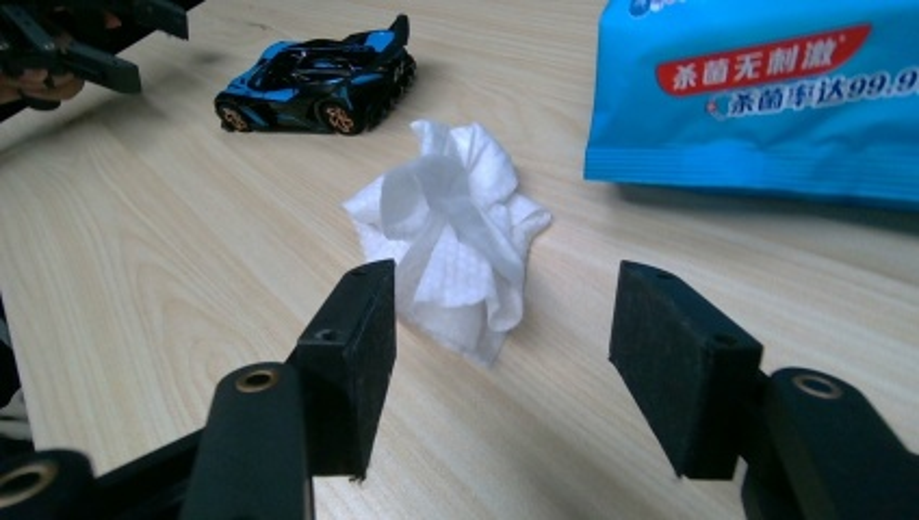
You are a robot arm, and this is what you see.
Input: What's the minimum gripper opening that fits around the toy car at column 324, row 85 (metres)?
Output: ~0.054 m.
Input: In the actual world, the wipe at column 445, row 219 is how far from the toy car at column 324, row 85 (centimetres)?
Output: ~14.7 cm.
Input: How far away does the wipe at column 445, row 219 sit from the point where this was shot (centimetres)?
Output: ~15.1 cm.
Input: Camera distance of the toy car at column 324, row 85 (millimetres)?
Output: ~253 mm.
